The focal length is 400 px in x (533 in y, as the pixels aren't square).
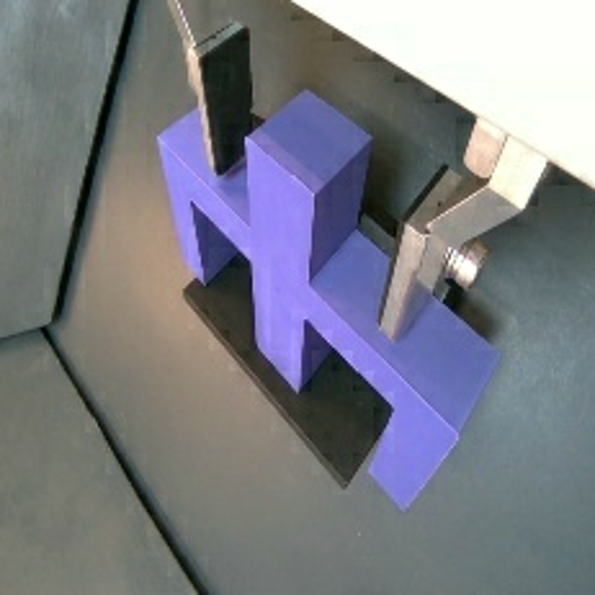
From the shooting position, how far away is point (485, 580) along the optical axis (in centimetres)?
19.1

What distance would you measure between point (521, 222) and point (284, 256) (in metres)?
0.107

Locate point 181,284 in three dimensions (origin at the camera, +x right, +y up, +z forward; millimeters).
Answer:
(-81, 7, 279)

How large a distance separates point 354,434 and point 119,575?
0.669 feet

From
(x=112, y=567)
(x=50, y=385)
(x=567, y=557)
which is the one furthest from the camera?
(x=50, y=385)

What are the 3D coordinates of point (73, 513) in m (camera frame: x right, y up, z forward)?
(-0.172, -0.124, 0.297)

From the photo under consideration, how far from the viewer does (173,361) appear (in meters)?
0.286

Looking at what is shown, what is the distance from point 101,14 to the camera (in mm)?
277

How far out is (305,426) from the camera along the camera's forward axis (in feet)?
0.636

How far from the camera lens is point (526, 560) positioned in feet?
0.597

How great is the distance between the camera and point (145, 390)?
30.3 cm

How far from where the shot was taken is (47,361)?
34.9cm

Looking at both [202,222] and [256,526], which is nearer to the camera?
[202,222]

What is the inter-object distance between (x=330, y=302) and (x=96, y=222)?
254 mm

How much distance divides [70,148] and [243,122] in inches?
8.37

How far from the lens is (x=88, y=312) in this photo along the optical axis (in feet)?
1.093

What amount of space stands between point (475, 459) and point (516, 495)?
0.020 m

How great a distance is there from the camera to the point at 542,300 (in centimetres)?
17.5

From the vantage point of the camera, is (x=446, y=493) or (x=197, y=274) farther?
(x=197, y=274)

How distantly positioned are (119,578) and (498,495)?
253 mm

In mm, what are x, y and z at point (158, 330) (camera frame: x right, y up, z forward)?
(-103, -19, 292)

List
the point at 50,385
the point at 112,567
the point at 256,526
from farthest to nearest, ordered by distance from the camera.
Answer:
the point at 50,385, the point at 112,567, the point at 256,526

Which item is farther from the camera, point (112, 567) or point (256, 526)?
point (112, 567)
